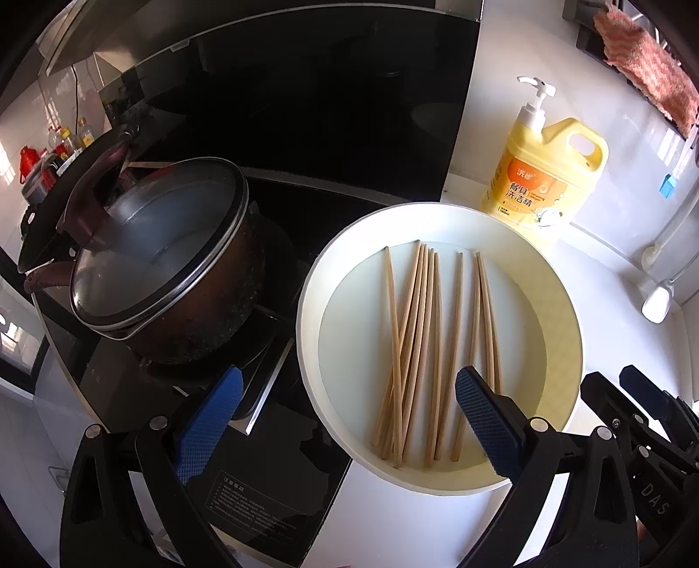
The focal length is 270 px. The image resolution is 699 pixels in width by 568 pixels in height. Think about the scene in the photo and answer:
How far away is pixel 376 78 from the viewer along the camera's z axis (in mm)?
242

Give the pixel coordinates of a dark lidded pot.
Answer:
(174, 262)

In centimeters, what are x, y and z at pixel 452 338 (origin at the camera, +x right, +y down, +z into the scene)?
(10.6, 4.8, 25.9)

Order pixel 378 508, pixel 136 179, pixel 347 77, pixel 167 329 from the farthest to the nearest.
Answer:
1. pixel 136 179
2. pixel 347 77
3. pixel 378 508
4. pixel 167 329

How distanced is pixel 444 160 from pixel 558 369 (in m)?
0.29

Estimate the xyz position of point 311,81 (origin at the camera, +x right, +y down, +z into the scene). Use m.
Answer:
(-0.050, -0.276, 0.268)

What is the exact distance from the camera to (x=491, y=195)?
1.048ft

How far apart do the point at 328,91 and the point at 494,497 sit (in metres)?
0.52

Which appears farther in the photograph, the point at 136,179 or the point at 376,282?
the point at 136,179

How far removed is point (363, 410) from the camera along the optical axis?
0.23m

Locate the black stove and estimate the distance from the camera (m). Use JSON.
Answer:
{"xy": [262, 480], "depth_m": 0.209}

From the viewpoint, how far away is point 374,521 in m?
0.19

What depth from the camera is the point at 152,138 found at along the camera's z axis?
0.45 m

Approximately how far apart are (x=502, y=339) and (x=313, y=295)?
0.21 metres

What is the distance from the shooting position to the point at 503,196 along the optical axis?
0.985 ft

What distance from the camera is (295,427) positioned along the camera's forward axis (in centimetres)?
23.9

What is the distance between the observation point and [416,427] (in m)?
0.22

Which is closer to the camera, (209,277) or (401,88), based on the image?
(209,277)

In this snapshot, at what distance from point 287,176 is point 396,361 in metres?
0.36
